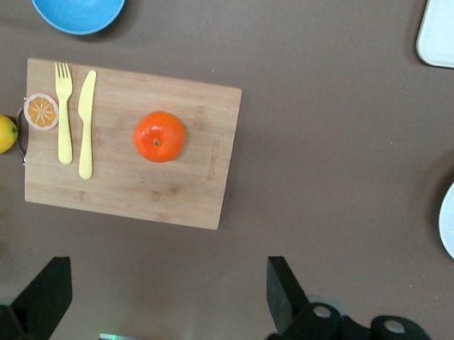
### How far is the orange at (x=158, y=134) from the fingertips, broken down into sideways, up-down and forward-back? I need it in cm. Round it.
Along the gripper's own axes, the orange at (x=158, y=134) is offset from the fingertips by 4 centimetres to the left, 4 centimetres up and 30 centimetres forward.

